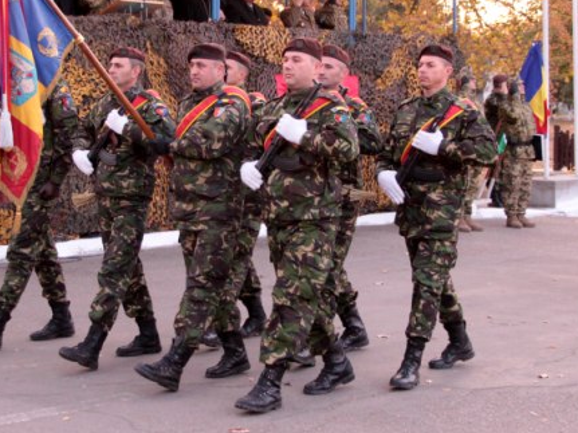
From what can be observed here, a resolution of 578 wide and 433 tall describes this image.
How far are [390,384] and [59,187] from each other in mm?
2596

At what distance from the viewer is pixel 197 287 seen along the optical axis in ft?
22.7

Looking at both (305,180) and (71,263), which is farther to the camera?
(71,263)

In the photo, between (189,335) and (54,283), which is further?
(54,283)

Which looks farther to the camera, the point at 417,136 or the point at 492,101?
the point at 492,101

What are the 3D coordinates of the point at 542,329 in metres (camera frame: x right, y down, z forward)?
(1.87, 0.83, 9.09)

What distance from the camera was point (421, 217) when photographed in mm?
7241

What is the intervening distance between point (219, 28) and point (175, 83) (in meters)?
1.01

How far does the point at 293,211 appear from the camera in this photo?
6597mm

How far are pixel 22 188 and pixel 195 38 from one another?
7281 millimetres

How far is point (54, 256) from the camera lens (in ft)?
27.0

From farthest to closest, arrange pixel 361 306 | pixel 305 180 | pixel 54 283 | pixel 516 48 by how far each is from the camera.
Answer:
1. pixel 516 48
2. pixel 361 306
3. pixel 54 283
4. pixel 305 180

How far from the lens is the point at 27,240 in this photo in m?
7.90

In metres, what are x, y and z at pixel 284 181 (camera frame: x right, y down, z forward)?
(-0.02, -0.19, 6.62)

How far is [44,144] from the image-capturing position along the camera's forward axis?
26.9 feet

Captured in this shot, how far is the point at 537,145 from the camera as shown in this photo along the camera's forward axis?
2288cm

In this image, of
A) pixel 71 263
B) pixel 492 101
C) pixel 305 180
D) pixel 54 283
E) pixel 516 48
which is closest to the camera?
pixel 305 180

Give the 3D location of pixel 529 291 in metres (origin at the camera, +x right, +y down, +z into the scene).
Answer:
(2.12, 0.66, 10.90)

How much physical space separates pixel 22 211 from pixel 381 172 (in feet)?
8.10

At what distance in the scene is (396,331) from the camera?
900 centimetres

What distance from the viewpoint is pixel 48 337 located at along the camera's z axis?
27.6 ft

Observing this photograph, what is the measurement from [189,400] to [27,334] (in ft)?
7.25

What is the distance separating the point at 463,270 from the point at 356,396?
5.37 m
